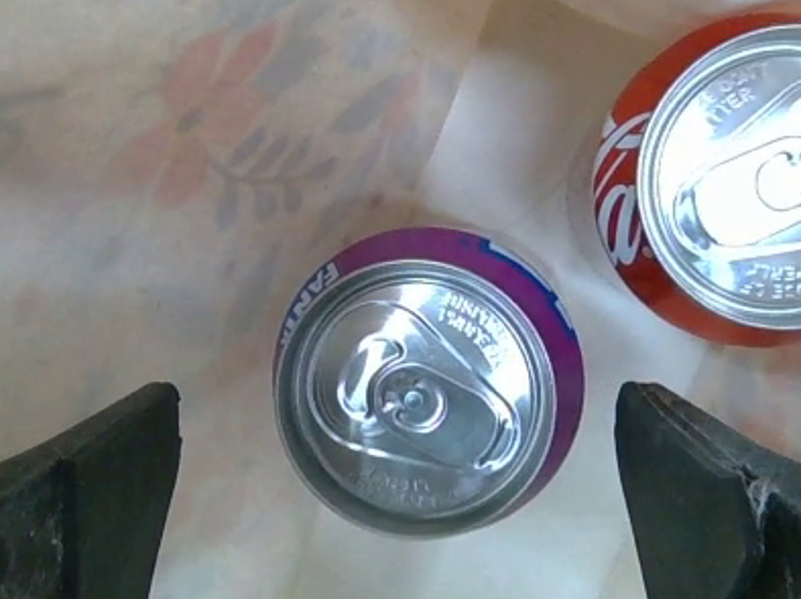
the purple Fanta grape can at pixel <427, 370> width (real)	6.0 cm
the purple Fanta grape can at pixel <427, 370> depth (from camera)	15.1 cm
